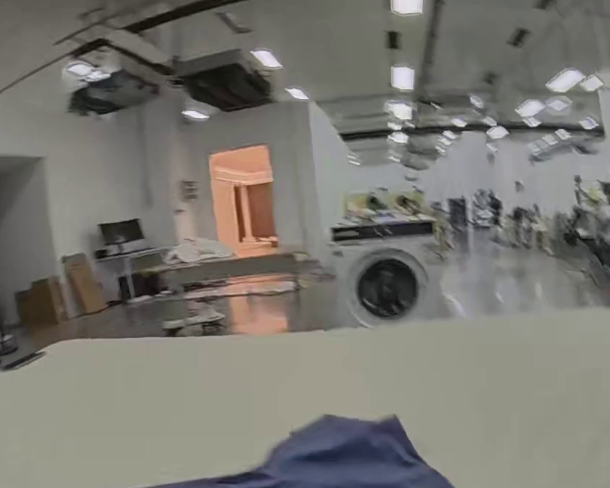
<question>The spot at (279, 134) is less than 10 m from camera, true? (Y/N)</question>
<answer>Y</answer>
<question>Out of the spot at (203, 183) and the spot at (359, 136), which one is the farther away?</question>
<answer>spot at (359, 136)</answer>
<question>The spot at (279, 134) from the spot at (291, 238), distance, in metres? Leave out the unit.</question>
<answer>1.89</answer>
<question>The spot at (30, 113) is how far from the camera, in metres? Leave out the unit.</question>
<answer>5.02</answer>
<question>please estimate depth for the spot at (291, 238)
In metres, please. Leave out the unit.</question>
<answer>7.46</answer>
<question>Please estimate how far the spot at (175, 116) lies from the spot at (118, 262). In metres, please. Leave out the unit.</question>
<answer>2.82</answer>
